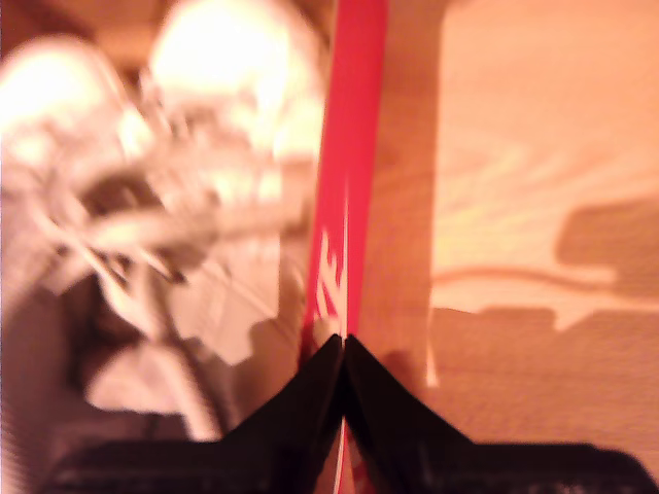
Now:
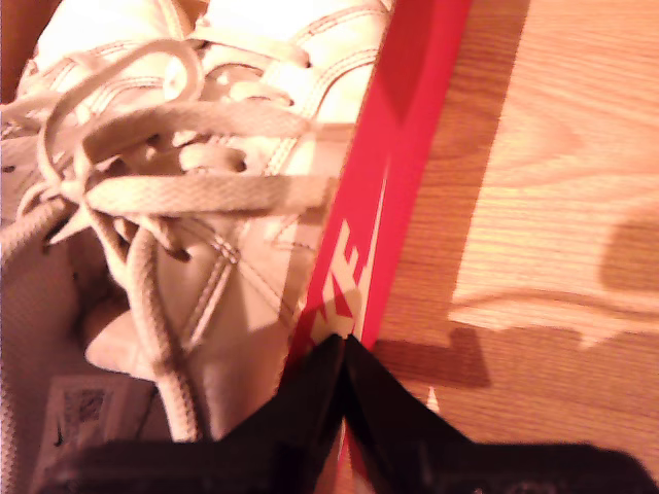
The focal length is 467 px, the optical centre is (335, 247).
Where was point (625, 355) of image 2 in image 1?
[439, 326]
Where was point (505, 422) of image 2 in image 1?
hidden
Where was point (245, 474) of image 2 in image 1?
on the gripper
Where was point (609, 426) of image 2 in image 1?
[432, 386]
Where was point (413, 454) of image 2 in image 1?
on the gripper
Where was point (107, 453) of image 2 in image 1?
on the gripper
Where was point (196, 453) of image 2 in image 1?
on the gripper
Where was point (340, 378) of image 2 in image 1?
on the gripper
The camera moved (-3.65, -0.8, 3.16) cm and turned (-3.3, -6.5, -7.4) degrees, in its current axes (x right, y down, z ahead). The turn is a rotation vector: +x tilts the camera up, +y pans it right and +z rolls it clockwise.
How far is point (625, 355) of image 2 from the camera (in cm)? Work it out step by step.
In image 1: (439, 326)
Lens distortion: small
Without the rotation = (439, 326) rotated by (3.3, 6.5, 7.4) degrees = (485, 317)
Disparity in x = 485 - 625 = -140 px
Pixels from centre = 485 - 335 = 150 px
Depth = (focal length × move right - pixels from centre × move ahead) / disparity = (467 × (-3.65) - 150 × 3.16) / (-140) = (-1704.55 - 474) / (-140) = -2178.55 / (-140) = 15.6 cm
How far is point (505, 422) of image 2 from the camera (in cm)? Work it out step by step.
In image 1: hidden, so can't triangulate
Depth by eye ≈ 16.4 cm
